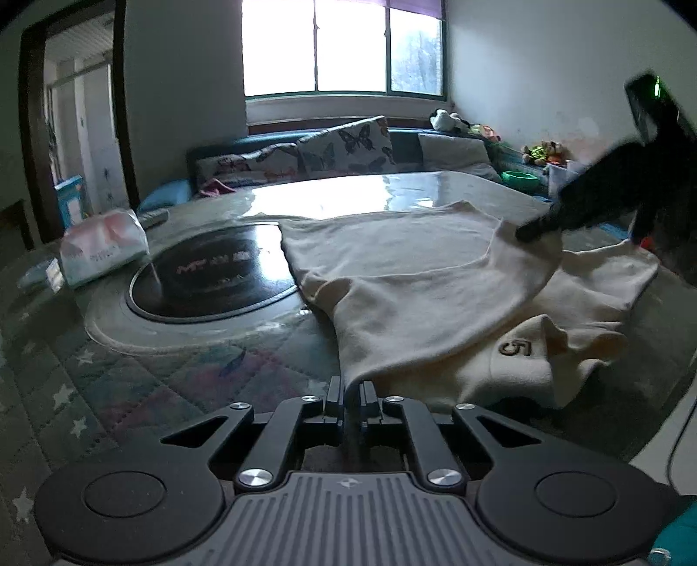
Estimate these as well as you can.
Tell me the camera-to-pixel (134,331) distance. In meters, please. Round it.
Around 0.2 meters
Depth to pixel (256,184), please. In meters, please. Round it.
Around 1.7 meters
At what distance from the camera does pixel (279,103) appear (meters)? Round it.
Around 2.3 meters
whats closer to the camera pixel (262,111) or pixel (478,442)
Pixel (478,442)
